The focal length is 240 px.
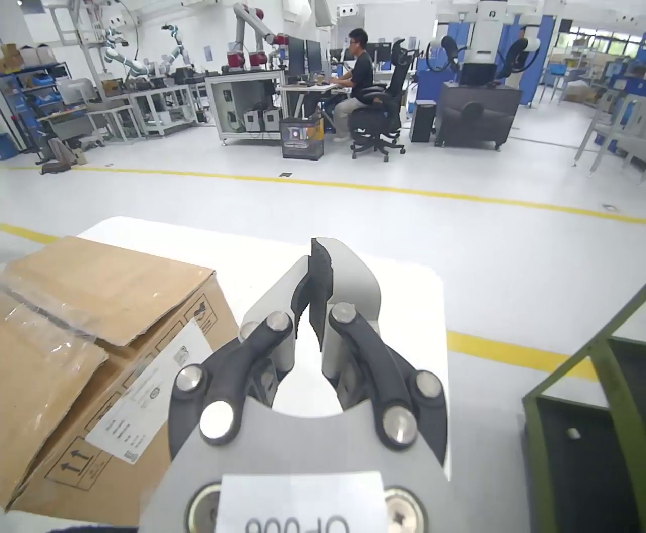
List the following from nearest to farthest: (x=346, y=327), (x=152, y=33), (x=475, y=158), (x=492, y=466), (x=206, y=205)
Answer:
(x=346, y=327), (x=492, y=466), (x=206, y=205), (x=475, y=158), (x=152, y=33)

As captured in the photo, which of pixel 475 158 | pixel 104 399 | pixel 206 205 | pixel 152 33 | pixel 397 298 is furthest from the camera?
pixel 152 33

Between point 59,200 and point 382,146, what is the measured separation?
11.731 ft

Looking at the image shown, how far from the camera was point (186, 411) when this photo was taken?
62mm

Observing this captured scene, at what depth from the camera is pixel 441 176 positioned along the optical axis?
2333 mm

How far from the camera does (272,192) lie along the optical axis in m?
2.25

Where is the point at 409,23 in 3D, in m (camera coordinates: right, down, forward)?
(1.744, -4.264, 4.049)

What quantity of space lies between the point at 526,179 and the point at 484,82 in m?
1.38

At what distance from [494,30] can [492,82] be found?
1.732 feet

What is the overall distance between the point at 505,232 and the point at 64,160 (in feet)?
16.95

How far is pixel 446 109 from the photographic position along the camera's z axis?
2744mm

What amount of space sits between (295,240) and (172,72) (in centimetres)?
467.5

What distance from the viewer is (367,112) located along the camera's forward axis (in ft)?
8.76

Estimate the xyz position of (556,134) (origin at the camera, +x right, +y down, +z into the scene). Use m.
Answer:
(3.582, -1.829, 3.201)

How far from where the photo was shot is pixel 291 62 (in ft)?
8.59

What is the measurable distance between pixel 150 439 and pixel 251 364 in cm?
24.4

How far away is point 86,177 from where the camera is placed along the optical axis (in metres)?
2.83

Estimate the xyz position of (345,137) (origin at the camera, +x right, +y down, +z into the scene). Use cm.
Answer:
(41.3, -160.2, 317.4)

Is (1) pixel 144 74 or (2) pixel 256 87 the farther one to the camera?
(1) pixel 144 74

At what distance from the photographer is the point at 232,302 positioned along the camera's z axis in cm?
46.9

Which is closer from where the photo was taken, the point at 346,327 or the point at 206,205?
the point at 346,327

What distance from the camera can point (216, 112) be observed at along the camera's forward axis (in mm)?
3223
